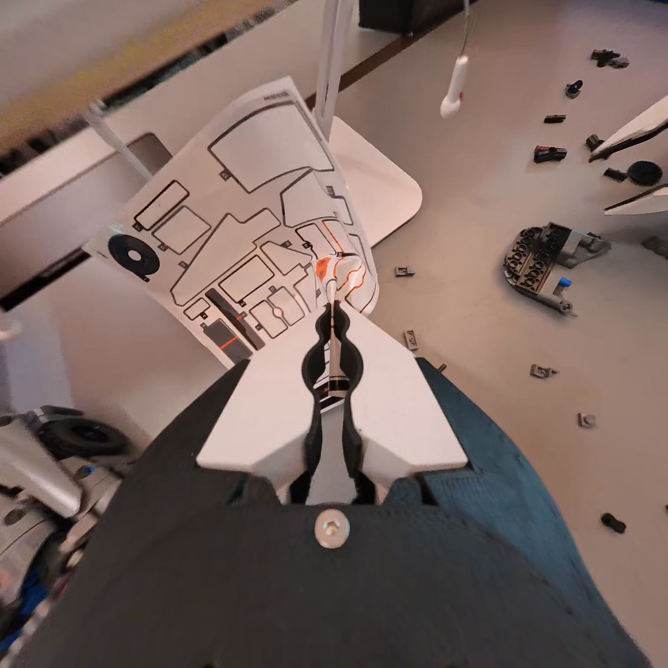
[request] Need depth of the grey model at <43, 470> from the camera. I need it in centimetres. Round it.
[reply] About 16 centimetres.
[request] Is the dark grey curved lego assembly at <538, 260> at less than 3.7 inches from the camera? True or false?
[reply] False
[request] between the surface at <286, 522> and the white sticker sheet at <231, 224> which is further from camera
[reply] The white sticker sheet at <231, 224> is further.
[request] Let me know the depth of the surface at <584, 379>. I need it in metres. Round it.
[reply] Looks like 0.20 metres.
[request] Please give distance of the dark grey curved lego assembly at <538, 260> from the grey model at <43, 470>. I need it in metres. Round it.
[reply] ~0.35 metres
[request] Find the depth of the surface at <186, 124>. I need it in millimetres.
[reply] I'd say 321 millimetres.
